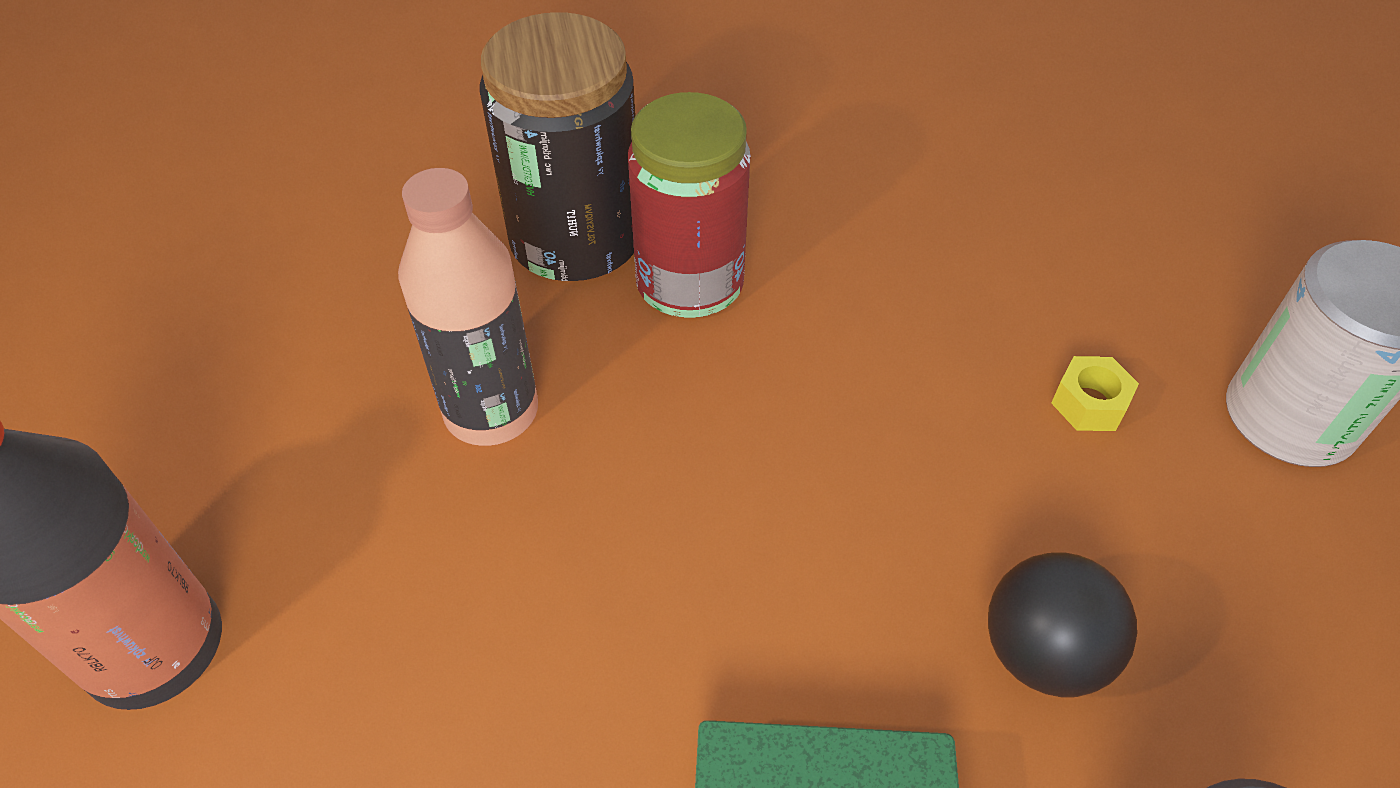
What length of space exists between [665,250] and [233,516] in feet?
0.912

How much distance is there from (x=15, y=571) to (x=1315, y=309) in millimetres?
591

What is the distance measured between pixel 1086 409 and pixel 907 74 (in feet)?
1.108

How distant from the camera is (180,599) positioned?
493 mm

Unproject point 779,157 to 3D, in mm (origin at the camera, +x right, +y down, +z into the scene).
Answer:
(56, -167, 757)

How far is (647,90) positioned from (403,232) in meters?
0.218

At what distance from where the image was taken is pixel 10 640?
535 mm

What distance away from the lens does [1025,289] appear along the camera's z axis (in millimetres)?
681

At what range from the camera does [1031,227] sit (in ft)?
2.346

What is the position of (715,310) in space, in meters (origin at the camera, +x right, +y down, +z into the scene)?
(0.010, -0.051, 0.659)

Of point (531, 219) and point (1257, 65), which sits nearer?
point (531, 219)

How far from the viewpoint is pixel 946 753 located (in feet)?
1.521

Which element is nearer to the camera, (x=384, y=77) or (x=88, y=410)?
(x=88, y=410)

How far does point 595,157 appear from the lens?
605 millimetres

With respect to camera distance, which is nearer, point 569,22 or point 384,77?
point 569,22

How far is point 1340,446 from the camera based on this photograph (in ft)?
1.900

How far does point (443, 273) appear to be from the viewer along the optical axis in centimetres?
50.6
